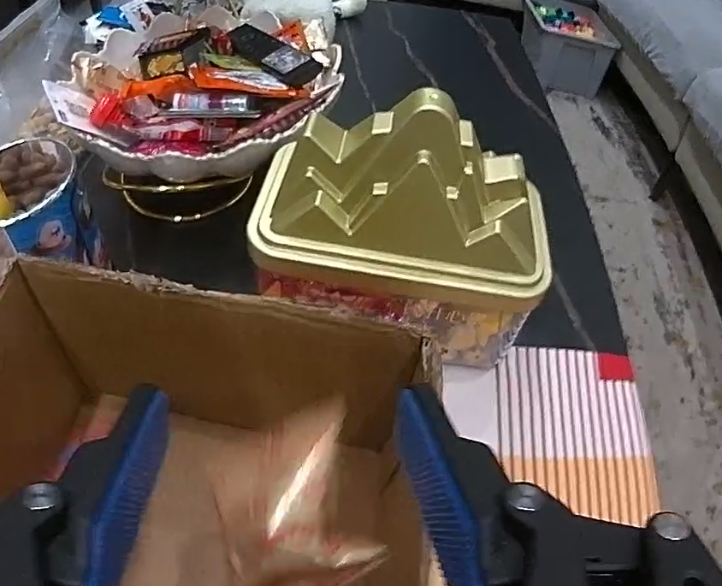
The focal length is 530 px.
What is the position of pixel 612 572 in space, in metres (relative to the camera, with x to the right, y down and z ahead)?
(0.045, 0.048, 0.075)

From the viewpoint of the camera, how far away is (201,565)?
0.971 ft

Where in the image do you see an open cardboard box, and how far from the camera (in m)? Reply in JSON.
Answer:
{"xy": [190, 322], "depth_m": 0.267}

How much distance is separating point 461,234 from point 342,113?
0.353 meters

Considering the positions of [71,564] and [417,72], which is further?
[417,72]

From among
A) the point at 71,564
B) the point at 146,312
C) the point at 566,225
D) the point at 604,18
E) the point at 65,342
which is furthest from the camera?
the point at 604,18

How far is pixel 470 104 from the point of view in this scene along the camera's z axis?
66.5 centimetres

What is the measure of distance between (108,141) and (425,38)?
1.871ft

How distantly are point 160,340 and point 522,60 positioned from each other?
0.744 meters

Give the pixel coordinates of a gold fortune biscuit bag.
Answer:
[318, 511]

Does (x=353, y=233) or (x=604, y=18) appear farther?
(x=604, y=18)

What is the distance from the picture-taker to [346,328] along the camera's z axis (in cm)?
25.6

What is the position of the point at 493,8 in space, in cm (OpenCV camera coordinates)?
(50.3, -98.8, 164.4)

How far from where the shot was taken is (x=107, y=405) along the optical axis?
13.76 inches

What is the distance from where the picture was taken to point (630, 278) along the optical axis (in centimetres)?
105.6

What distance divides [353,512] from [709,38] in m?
1.405

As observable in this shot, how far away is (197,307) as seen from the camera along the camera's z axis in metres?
0.257

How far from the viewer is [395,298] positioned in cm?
35.0

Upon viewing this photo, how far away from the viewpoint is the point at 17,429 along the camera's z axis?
0.267m
